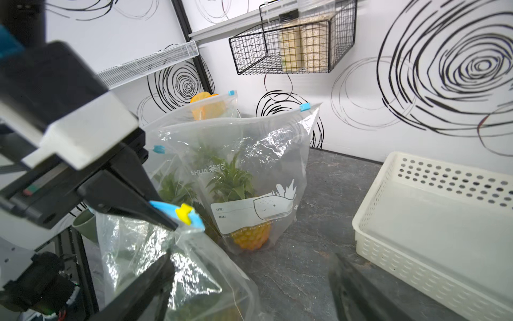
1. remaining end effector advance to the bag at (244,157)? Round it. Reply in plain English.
The remaining forward travel before the fingers are even with the bag at (244,157) is 21 cm.
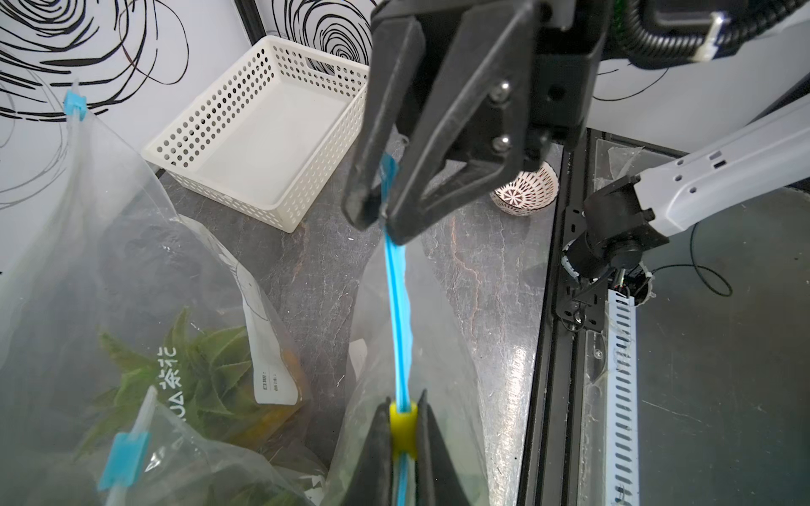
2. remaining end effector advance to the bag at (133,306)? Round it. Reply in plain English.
The remaining forward travel before the fingers are even with the bag at (133,306) is 8 cm.
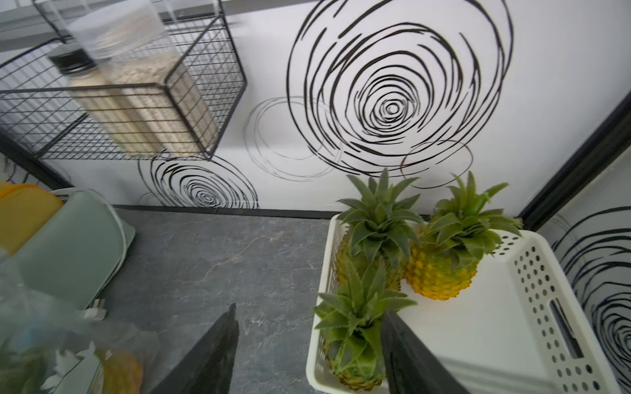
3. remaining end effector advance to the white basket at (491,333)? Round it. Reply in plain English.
The remaining forward travel before the fingers are even with the white basket at (491,333) is 16 cm.
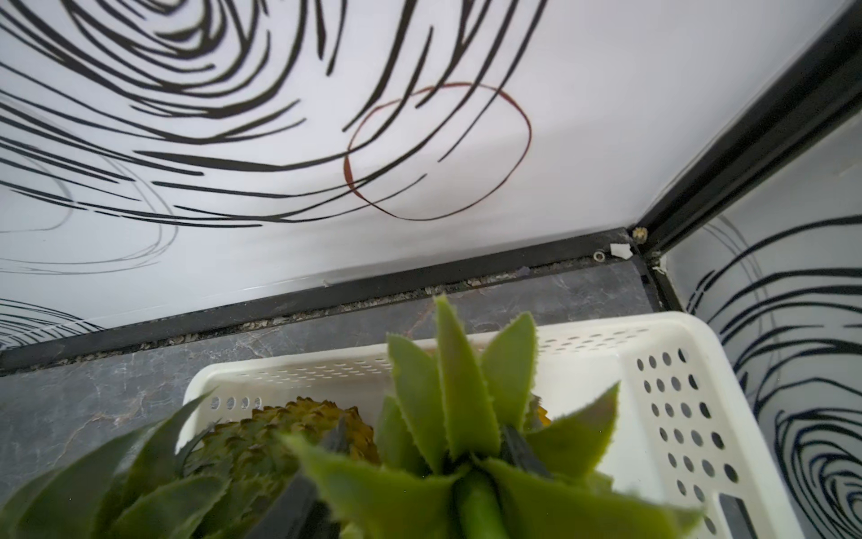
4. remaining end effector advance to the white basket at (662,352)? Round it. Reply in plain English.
The remaining forward travel before the fingers are even with the white basket at (662,352) is 10 cm.
